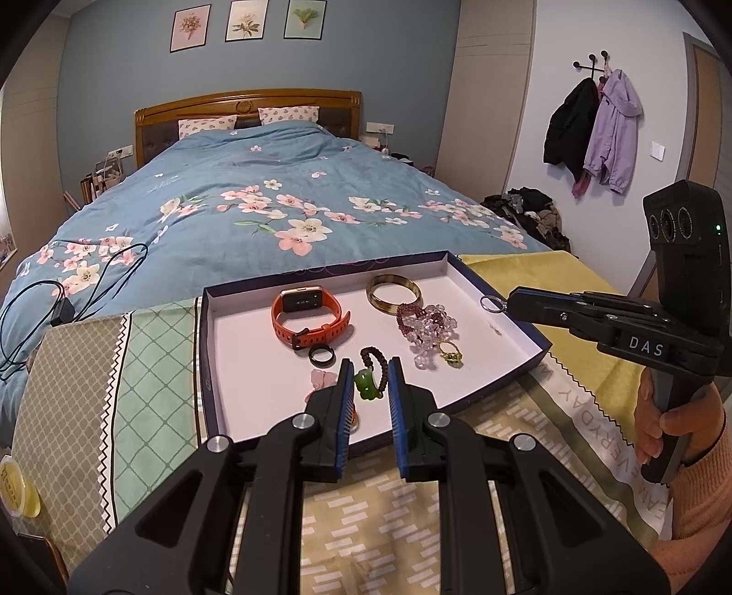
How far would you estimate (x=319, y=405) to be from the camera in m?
0.091

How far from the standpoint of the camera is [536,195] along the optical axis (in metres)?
1.483

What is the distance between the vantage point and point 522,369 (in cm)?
22.3

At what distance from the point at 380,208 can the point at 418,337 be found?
25.83 inches

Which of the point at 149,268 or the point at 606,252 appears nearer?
the point at 149,268

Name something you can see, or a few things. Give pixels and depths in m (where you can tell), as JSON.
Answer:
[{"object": "black ring", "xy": [321, 355]}, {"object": "dark blue tray", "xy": [205, 357], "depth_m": 0.189}, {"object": "green charm", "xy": [366, 382], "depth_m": 0.125}, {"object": "amber bangle", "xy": [394, 293]}, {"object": "yellow round lid", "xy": [18, 485]}, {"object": "orange watch", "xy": [308, 316], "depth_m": 0.275}]

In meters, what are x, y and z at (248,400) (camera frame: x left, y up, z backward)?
(0.093, -0.081, -0.193)

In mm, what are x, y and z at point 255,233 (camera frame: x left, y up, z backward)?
(216, 118, -500)

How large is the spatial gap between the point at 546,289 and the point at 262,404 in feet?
1.358

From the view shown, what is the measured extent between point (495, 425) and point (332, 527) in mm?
148

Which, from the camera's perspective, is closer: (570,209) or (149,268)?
(149,268)

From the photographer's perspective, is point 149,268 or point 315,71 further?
point 315,71

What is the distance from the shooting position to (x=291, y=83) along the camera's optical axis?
5.443 feet

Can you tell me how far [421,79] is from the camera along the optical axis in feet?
6.388

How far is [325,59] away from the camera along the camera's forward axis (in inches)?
63.44

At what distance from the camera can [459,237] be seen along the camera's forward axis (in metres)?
0.691

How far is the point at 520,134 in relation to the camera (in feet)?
5.159

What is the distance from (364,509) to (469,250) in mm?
595
